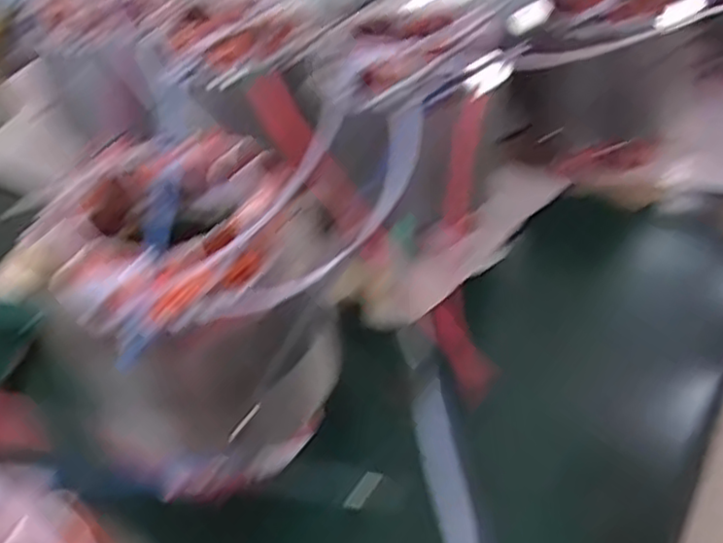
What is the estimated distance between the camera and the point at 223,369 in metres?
0.38

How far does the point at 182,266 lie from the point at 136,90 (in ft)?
1.65

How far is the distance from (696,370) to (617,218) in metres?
0.17

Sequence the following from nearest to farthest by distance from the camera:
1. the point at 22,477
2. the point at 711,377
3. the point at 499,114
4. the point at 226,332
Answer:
the point at 22,477 < the point at 226,332 < the point at 711,377 < the point at 499,114

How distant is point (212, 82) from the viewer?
2.044 feet

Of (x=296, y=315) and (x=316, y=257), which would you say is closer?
(x=296, y=315)

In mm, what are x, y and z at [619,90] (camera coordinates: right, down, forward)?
(244, -171, 671)

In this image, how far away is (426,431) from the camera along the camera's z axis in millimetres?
220

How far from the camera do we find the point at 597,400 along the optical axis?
1.870 feet

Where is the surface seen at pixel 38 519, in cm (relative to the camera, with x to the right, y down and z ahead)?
(-10.7, 8.2, 23.4)

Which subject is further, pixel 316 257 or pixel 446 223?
pixel 446 223

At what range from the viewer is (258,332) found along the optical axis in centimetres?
37.1

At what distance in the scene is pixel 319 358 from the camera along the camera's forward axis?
46.7cm

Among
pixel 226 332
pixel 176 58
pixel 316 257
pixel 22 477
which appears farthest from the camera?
pixel 176 58

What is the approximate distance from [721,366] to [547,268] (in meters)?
0.17

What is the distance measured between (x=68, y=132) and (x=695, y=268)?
0.68m

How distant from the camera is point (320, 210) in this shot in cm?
44.1

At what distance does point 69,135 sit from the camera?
0.82 metres

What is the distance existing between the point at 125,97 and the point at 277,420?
48.6cm

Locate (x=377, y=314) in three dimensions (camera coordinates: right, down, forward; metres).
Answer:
(0.013, 0.036, 0.588)

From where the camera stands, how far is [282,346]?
379mm

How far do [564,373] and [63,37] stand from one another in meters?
0.60

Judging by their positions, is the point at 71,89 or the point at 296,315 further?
the point at 71,89
